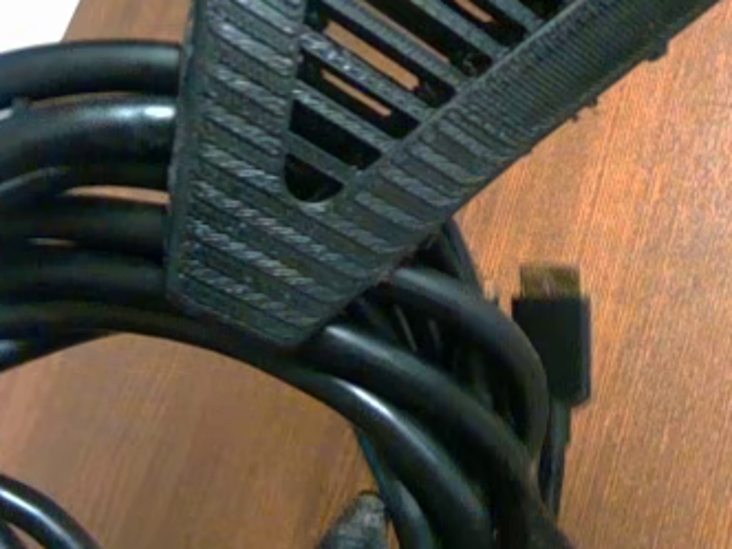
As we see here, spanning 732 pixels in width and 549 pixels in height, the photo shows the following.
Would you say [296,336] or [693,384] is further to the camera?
[693,384]

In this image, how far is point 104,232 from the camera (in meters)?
0.089

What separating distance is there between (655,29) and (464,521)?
6.3cm

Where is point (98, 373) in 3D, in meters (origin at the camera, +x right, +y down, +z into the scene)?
(-0.179, 0.068, 0.513)

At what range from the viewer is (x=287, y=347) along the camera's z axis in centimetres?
8.3

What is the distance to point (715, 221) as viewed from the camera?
14.05 inches

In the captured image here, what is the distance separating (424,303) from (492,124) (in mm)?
24

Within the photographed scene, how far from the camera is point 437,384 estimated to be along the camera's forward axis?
0.291 ft

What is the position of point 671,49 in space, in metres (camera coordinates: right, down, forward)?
(0.179, -0.132, 0.399)

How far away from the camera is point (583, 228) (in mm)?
389

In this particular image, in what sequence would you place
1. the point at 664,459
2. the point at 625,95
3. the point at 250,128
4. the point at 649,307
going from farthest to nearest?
the point at 625,95
the point at 649,307
the point at 664,459
the point at 250,128

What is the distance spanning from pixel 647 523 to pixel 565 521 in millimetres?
40

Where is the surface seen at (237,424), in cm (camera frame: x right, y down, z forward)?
(-7.7, 9.1, 44.9)

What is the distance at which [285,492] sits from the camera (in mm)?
420

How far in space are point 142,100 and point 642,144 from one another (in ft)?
1.168

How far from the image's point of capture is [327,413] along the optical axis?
424 millimetres

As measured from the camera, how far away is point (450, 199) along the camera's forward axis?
0.254 ft

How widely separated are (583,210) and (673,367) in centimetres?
10.1

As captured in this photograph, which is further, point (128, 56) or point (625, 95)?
point (625, 95)

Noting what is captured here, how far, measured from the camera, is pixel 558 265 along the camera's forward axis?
388 millimetres

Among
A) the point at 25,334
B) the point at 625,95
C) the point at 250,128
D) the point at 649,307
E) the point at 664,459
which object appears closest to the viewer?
the point at 250,128

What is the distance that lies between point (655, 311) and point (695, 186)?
0.074 meters

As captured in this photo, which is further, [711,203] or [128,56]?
[711,203]
